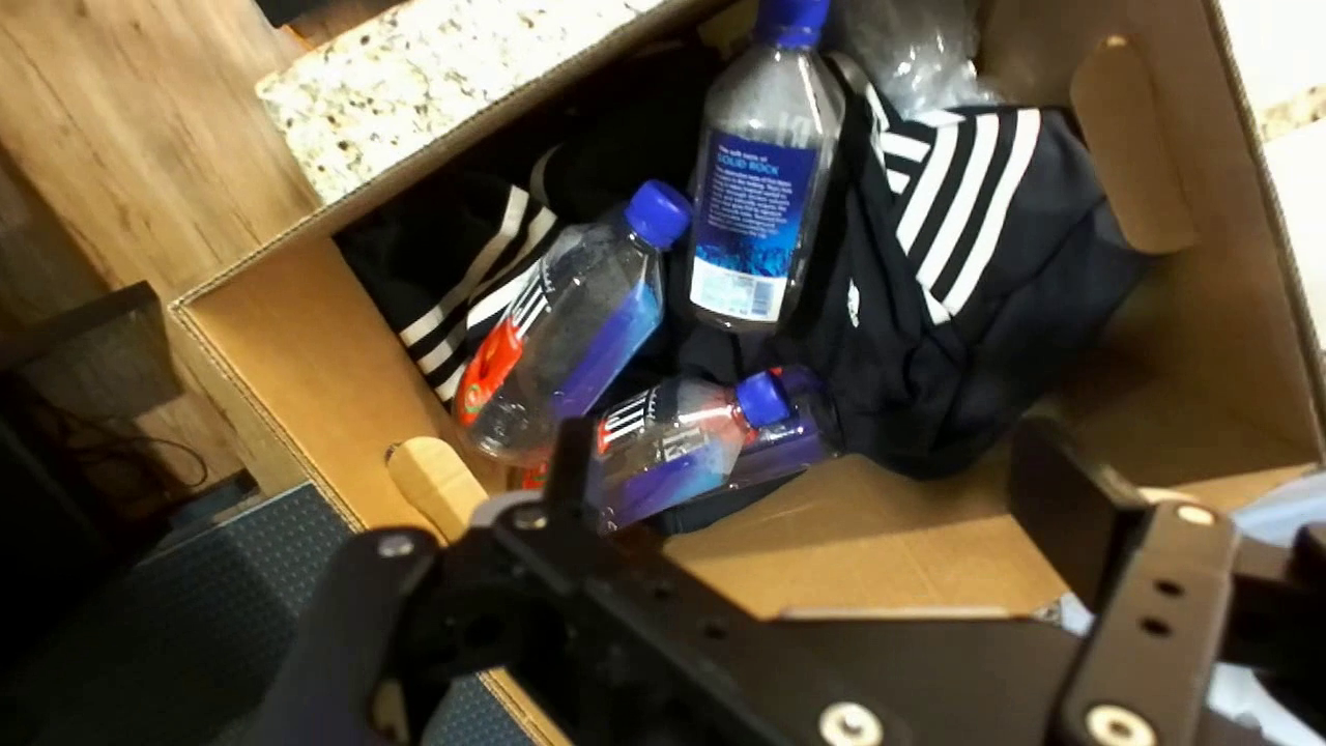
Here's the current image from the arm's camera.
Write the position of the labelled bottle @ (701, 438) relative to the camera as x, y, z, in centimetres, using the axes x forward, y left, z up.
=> (44.6, -2.0, -3.7)
